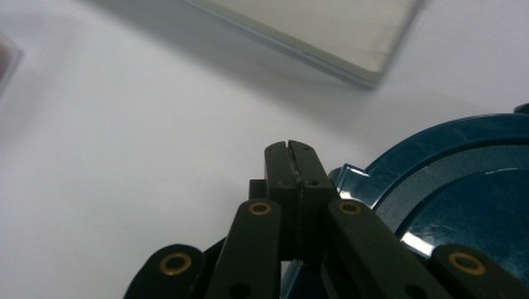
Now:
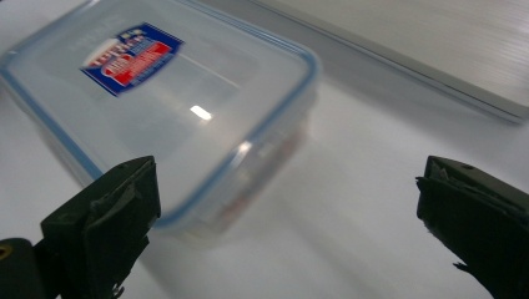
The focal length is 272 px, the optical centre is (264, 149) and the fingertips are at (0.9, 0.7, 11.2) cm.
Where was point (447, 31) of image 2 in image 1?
out of view
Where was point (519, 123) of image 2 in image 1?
[372, 87]
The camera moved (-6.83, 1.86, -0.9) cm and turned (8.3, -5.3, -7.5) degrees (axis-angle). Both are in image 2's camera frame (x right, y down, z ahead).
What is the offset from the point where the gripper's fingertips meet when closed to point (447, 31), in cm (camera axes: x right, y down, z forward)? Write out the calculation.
In image 1: out of view, so can't triangulate
Depth by eye ≈ 21.5 cm
Right of the camera ≈ 14.6 cm
Down from the camera ≈ -9.4 cm
From the fingertips = (right, down, depth) - fingertips = (14.6, -9.4, 21.5) - (0.9, 0.7, 11.2) = (13.7, -10.1, 10.3) cm
Is that point where the fingertips would close? no
